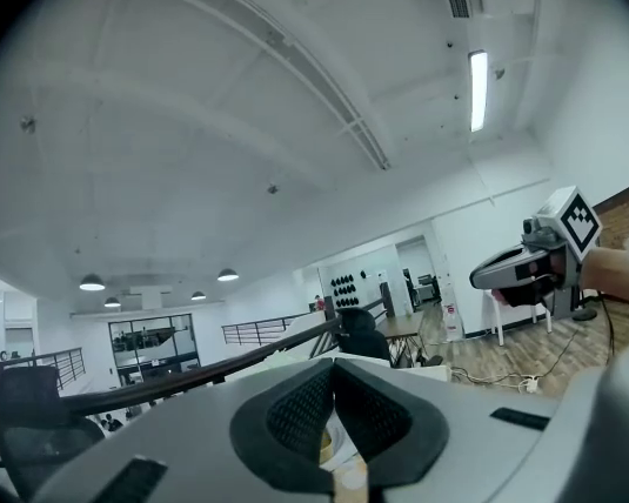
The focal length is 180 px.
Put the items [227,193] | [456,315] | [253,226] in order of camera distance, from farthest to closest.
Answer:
[253,226], [227,193], [456,315]

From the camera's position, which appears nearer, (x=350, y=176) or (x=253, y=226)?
(x=350, y=176)

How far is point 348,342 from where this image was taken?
3.504 feet

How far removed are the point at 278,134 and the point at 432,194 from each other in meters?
2.851

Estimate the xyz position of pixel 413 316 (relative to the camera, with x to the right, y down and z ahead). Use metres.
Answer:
(1.404, 0.917, 2.202)

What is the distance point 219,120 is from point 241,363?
2793 mm

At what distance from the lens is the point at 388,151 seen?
9.603ft

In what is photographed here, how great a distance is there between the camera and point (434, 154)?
9.375 feet

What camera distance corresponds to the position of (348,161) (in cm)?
336.9

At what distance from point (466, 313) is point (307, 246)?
11.849ft

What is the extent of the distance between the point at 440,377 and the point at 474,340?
2.608m

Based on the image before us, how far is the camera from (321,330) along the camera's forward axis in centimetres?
145.9

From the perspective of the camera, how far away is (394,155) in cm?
305.3

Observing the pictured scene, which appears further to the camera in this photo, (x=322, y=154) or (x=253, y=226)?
(x=253, y=226)

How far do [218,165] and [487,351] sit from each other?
498.8cm

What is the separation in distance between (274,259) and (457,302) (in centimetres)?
441.0

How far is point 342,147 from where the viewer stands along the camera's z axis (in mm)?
2994

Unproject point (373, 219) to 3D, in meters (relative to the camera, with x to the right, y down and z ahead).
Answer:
(1.180, -0.672, 3.481)

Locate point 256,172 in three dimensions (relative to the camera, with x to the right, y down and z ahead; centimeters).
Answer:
(-106.5, -146.9, 313.4)

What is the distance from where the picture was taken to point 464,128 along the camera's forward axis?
234.5 centimetres

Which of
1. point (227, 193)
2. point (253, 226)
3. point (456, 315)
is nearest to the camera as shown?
point (456, 315)

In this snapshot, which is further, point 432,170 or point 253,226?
point 253,226

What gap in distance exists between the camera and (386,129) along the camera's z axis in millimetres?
2484
